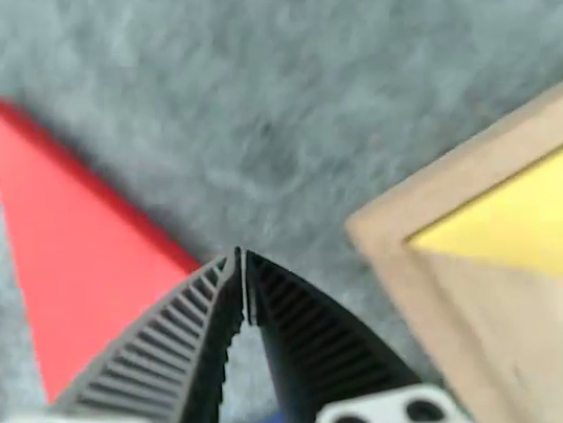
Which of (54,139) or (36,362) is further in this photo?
(36,362)

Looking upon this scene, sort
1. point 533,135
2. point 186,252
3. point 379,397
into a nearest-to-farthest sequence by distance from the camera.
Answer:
point 379,397 < point 533,135 < point 186,252

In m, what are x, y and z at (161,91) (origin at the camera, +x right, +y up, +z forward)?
(-0.031, 0.031, 0.121)

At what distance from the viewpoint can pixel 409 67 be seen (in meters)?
0.113

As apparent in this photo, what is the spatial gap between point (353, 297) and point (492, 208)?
4.5 cm

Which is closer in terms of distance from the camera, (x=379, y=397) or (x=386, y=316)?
(x=379, y=397)

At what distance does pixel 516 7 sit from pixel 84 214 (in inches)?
4.52

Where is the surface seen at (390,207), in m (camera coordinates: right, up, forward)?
(0.028, 0.001, 0.119)

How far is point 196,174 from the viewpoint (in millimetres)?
127

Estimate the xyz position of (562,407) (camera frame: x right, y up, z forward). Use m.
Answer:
(0.082, -0.057, 0.137)

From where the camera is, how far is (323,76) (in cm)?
11.7

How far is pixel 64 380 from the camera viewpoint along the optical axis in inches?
5.29

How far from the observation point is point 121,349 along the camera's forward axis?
0.091 metres

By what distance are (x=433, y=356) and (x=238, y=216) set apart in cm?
6.7

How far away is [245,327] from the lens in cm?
13.9

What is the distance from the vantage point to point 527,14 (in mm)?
107

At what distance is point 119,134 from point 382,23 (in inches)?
2.84

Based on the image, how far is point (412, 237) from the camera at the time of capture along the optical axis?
11.9 centimetres

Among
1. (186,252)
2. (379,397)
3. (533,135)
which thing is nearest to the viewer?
(379,397)

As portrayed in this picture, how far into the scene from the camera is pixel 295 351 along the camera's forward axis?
0.301ft

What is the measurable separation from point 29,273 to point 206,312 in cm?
5.7

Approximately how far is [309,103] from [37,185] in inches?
2.81

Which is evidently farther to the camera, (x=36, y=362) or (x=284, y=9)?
(x=36, y=362)
